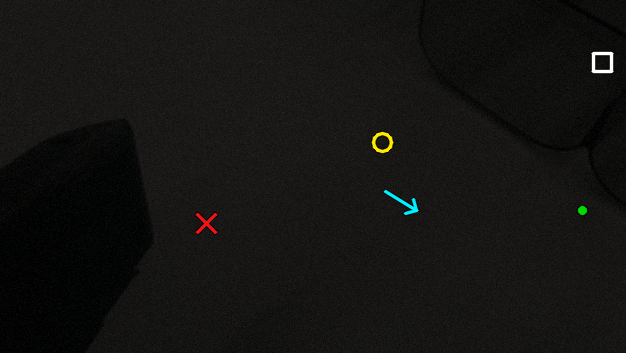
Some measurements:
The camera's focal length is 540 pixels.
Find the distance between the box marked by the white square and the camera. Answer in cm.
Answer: Roughly 14.9 centimeters.
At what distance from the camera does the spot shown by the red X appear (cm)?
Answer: Roughly 13.5 centimeters.
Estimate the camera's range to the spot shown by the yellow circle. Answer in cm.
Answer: Roughly 15.0 centimeters.
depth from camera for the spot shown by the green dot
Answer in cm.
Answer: Roughly 13.6 centimeters.
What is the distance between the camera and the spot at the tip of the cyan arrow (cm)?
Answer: Roughly 13.7 centimeters.
